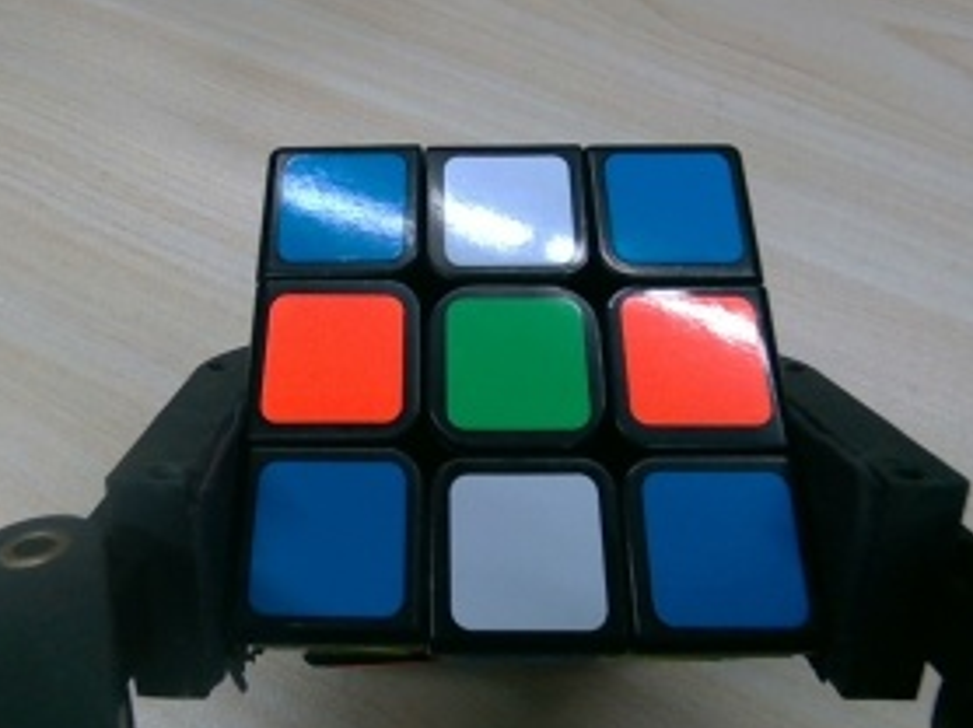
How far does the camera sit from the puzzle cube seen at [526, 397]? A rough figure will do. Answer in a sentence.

Along the camera's viewing axis, the puzzle cube seen at [526, 397] is 8 cm out.

